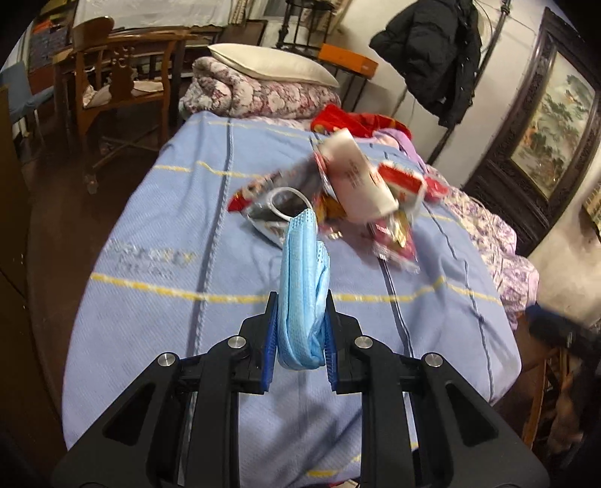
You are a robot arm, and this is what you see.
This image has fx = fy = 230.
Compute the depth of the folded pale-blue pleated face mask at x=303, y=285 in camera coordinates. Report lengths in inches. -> It's about 3.7 inches away.
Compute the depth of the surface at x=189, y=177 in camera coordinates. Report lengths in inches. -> It's about 9.1 inches away.
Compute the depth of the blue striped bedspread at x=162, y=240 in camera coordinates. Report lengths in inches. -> It's about 6.7 inches away.
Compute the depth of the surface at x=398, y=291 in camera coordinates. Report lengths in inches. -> It's about 8.1 inches away.
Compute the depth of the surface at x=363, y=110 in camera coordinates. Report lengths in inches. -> It's about 57.9 inches away.
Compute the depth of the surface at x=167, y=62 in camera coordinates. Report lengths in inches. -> It's about 22.8 inches away.
